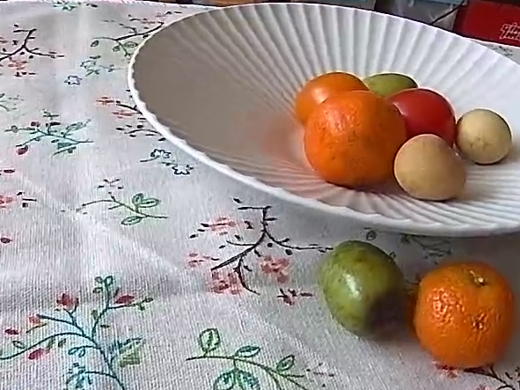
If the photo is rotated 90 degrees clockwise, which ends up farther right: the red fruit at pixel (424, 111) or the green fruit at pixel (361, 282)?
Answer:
the red fruit
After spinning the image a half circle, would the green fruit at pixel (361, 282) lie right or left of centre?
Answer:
left
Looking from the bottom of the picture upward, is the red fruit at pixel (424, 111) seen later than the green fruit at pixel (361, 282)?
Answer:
yes
